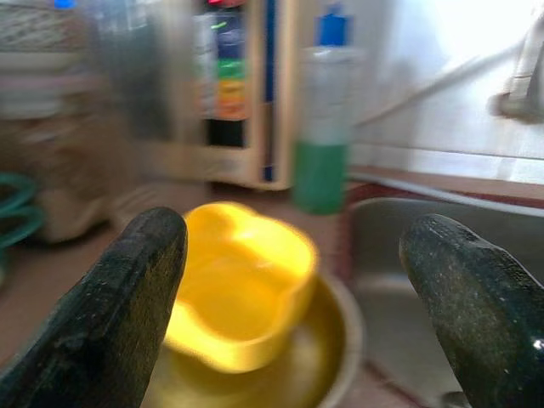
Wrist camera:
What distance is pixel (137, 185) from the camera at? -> Somewhere near 11.8 inches.
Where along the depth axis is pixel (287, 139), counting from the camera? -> About 14.2 inches from the camera.
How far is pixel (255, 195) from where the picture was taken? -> Pixel (255, 195) sits about 16.1 inches away.
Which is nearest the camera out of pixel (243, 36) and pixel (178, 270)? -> Pixel (178, 270) is closer.
